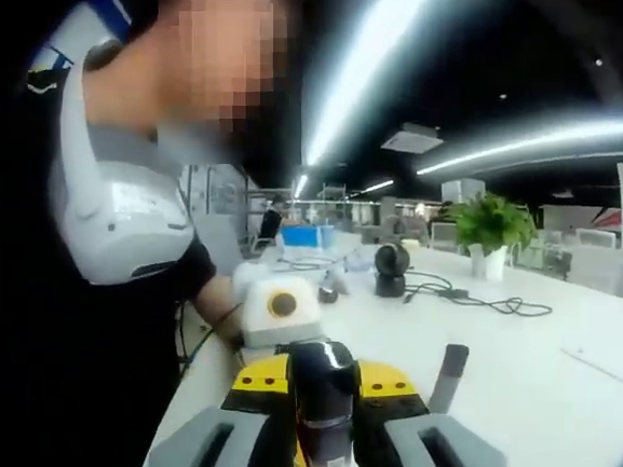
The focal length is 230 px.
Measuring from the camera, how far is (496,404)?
0.133 meters

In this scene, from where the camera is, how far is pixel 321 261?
1091 mm

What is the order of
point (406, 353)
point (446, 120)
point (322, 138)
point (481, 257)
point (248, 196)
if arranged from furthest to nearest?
point (248, 196) → point (322, 138) → point (446, 120) → point (481, 257) → point (406, 353)

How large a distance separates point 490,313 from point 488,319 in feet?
0.130

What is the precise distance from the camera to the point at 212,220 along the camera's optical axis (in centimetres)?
138.2

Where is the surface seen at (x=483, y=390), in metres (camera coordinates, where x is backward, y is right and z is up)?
(-0.164, 0.201, -0.185)

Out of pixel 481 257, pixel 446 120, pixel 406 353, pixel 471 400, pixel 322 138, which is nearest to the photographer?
pixel 471 400

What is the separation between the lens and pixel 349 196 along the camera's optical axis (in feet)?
18.335

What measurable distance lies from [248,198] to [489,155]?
518.6 centimetres

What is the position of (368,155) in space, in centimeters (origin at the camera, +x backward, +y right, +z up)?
(-485.5, 125.6, 177.3)

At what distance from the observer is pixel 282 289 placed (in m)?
0.204

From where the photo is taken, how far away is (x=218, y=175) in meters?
3.836

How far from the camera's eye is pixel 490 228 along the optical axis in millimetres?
592

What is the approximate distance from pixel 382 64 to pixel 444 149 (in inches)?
101.19

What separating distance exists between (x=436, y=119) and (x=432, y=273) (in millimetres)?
3225

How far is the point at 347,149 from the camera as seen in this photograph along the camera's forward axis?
4610 mm

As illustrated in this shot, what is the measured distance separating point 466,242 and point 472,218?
0.090 meters

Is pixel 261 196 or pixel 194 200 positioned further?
pixel 261 196

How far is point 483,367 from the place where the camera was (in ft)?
0.686

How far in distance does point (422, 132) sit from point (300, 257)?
3.351 metres

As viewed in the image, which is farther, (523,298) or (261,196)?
(261,196)

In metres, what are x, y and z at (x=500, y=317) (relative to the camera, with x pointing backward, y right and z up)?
(-0.341, 0.402, -0.175)

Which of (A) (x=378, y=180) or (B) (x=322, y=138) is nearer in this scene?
(B) (x=322, y=138)
